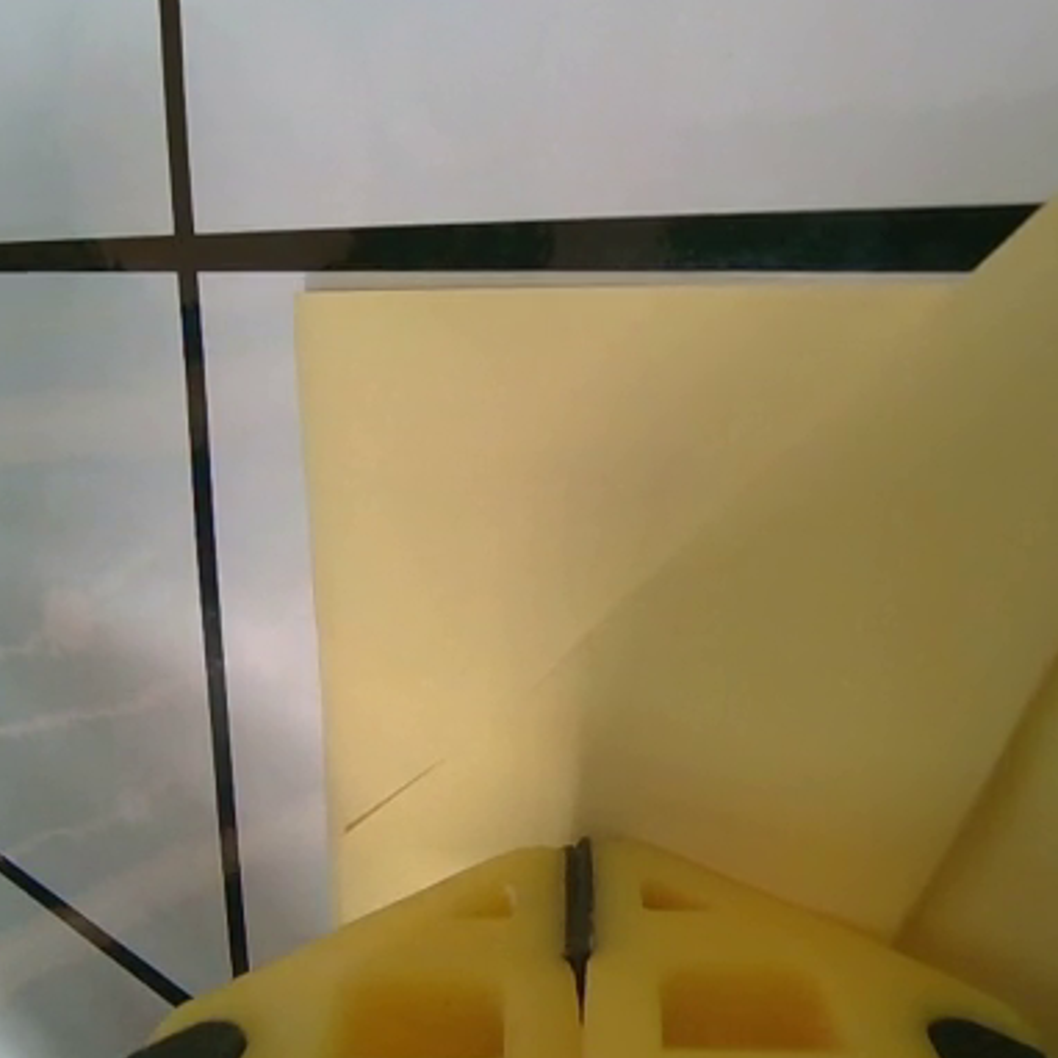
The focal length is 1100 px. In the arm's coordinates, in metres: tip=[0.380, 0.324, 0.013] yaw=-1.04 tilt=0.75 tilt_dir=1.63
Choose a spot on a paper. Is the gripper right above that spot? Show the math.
Paper: pixel (588, 519)
Spot straight below the gripper: (601, 894)
Offset right in the picture ~ 0.001 m
Offset up in the picture ~ 0.033 m
Picture right, in the arm's axes = (cos(yaw), sin(yaw)) = (cos(-1.04), sin(-1.04)) = (0.506, -0.862)
Picture up, in the arm's axes = (-sin(yaw), cos(yaw)) = (0.862, 0.506)
Move = offset right * picture right + offset up * picture up = 0.001 * (0.506, -0.862) + 0.033 * (0.862, 0.506) = (0.029, 0.016) m
Target = tip + move = (0.380, 0.324) + (0.029, 0.016) = (0.409, 0.340) m
Length of the move = sqrt(0.029**2 + 0.016**2) = 0.033 m
Lined up (within 0.02 m)? 0.033 >= 0.02, so no
